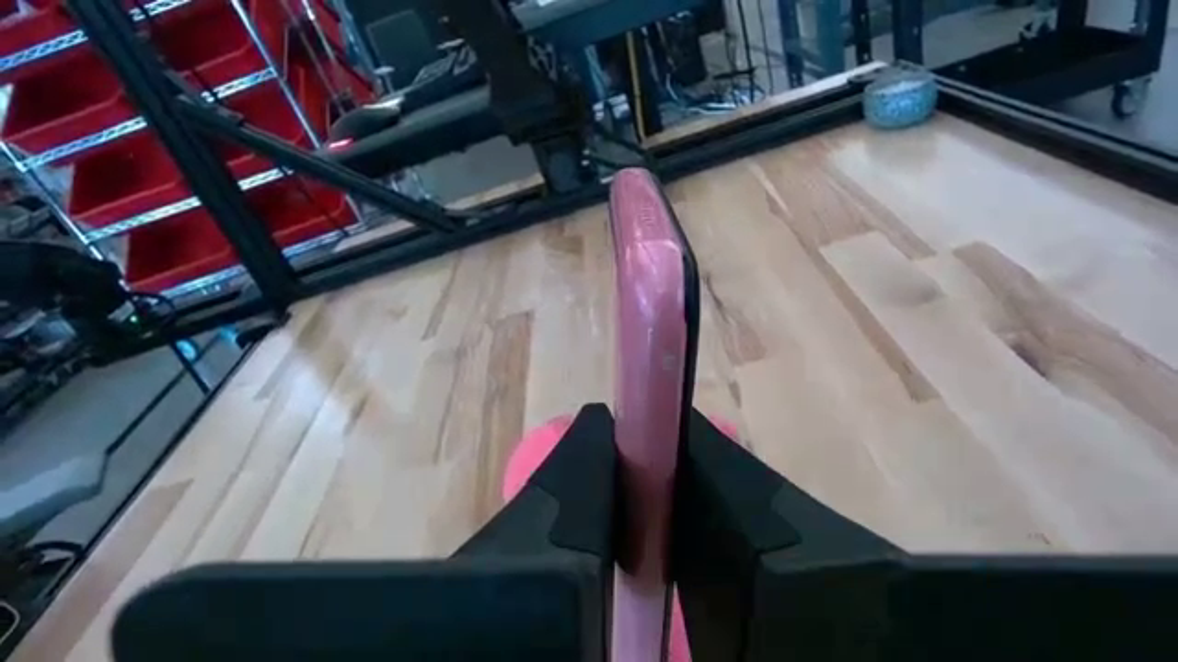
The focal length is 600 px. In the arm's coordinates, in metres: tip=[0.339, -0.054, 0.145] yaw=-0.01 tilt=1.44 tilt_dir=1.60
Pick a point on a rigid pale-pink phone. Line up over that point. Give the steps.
Rigid pale-pink phone: at (648, 315)
Going straight down, the gripper lands: below the picture
Error right in the picture ≈ 0.007 m
Error up in the picture ≈ -0.026 m (measured in the arm's xy plane; from this camera angle, the point appears above the landing spot)
Picture right, in the arm's axes = (cos(yaw), sin(yaw)) = (cos(-0.01), sin(-0.01)) = (1.000, -0.010)
Picture up, in the arm's axes = (-sin(yaw), cos(yaw)) = (0.010, 1.000)
Move = error right × picture right + error up × picture up = 0.007 × (1.000, -0.010) + (-0.026) × (0.010, 1.000) = (0.007, -0.026) m
Target = tip + move = (0.339, -0.054) + (0.007, -0.026) = (0.346, -0.080) m
Length of the move = √(0.007² + (-0.026)²) = 0.027 m
Already lined up (within 0.02 m)? 0.027 ≥ 0.02, so no
